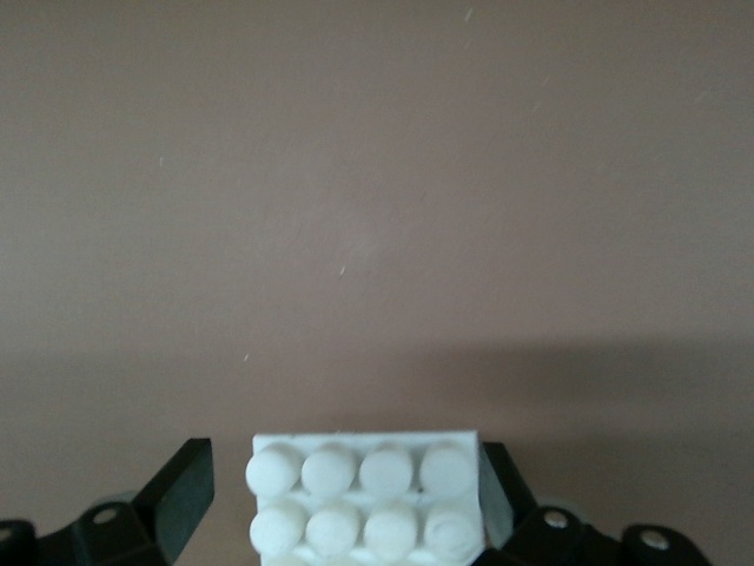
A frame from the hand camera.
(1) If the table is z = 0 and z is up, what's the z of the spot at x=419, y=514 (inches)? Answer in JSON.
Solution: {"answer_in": 1.8}
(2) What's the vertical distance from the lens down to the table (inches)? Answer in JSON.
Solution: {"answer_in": 10.0}
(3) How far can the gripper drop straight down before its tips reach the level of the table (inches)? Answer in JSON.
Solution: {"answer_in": 3.7}
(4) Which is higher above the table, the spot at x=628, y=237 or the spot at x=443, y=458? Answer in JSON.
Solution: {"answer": "spot at x=443, y=458"}
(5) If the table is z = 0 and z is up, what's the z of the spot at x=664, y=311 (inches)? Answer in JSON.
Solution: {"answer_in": 0.0}
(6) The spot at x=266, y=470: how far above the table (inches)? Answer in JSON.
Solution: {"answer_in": 1.6}
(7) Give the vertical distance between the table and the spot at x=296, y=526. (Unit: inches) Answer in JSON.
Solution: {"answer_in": 1.9}
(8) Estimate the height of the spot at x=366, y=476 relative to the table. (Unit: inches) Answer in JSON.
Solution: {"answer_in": 1.9}
